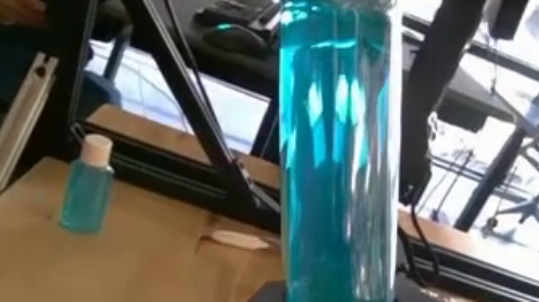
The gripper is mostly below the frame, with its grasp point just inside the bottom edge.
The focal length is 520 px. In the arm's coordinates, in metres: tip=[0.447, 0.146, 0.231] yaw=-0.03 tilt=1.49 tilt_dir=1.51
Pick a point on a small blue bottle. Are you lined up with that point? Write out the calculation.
Small blue bottle: at (338, 178)
Where the gripper would land if lowered straight down: below the image
Gap right in the image ≈ -0.013 m
Gap up in the image ≈ -0.009 m, ignoring height (the point only appears above the landing spot because of the viewpoint)
Image right, in the arm's axes = (cos(yaw), sin(yaw)) = (cos(-0.03), sin(-0.03)) = (1.000, -0.030)
Image up, in the arm's axes = (-sin(yaw), cos(yaw)) = (0.030, 1.000)
Move = gap right · image right + gap up · image up = -0.013 · (1.000, -0.030) + (-0.009) · (0.030, 1.000) = (-0.013, -0.009) m
Goal = tip + move = (0.447, 0.146) + (-0.013, -0.009) = (0.434, 0.137) m
Length of the move = √((-0.013)² + (-0.009)²) = 0.016 m
Lined up (within 0.02 m)? 0.016 < 0.02, so yes
